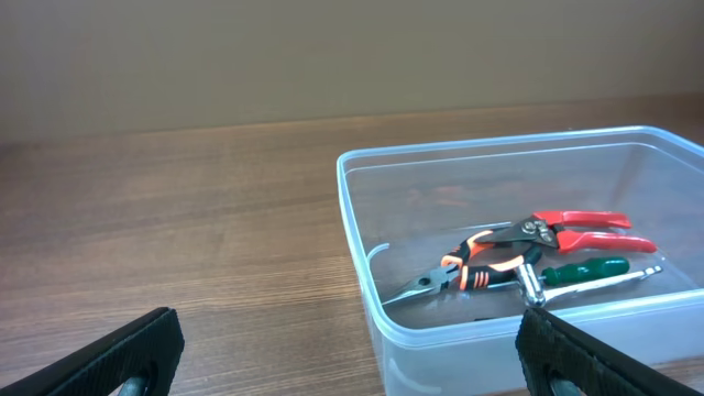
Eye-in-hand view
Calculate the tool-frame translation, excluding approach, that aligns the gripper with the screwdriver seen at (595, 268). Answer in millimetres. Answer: It's 205 mm right and 113 mm down in the gripper's frame.
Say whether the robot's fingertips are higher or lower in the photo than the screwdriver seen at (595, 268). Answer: In the photo, the robot's fingertips appear lower than the screwdriver seen at (595, 268).
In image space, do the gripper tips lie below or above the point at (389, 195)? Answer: In the shot, the gripper tips are below the point at (389, 195).
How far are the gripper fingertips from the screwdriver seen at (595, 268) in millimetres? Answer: Something like 291 mm.
